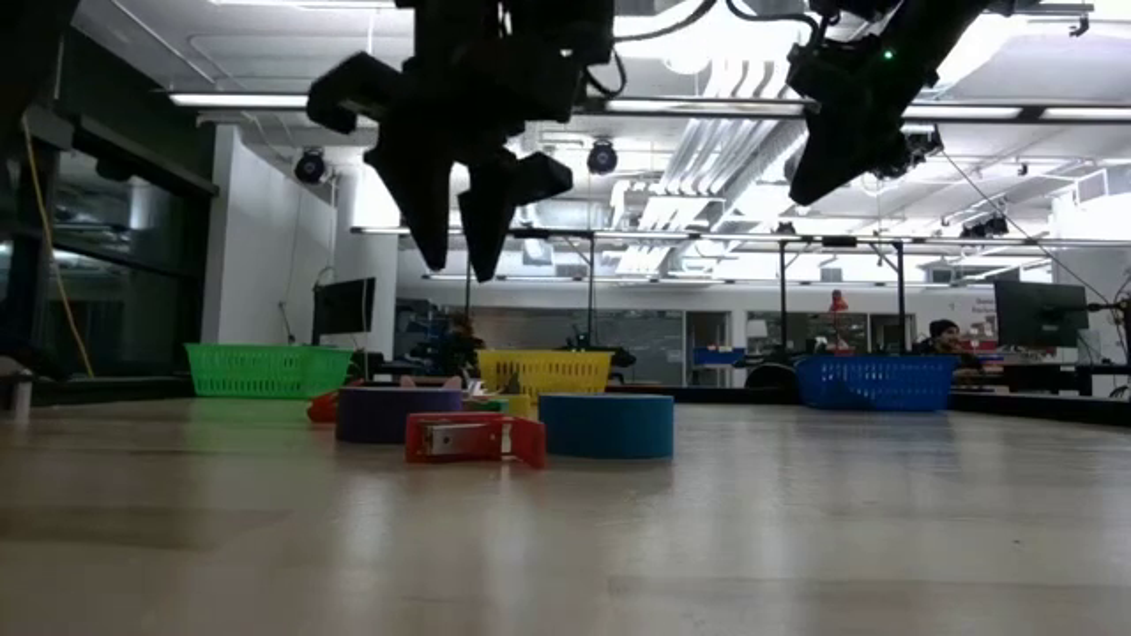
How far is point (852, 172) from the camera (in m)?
0.531
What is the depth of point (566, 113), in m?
0.339
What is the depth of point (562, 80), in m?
0.331
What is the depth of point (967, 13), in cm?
45.4
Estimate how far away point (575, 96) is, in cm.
34.7
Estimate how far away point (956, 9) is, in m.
0.453
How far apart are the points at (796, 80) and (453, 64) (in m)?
0.281
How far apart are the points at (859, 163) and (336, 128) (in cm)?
44.8
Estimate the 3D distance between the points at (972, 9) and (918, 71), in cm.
5.5
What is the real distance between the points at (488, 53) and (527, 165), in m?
0.100
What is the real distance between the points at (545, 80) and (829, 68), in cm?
25.7
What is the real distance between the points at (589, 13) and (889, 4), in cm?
29.9
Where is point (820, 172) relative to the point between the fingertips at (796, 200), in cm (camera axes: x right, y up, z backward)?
0.7, 1.8, 3.6
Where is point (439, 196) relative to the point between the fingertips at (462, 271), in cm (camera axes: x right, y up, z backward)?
-0.9, 4.1, 2.2
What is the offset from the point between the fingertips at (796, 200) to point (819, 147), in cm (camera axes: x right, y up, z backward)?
0.6, 4.0, 3.5
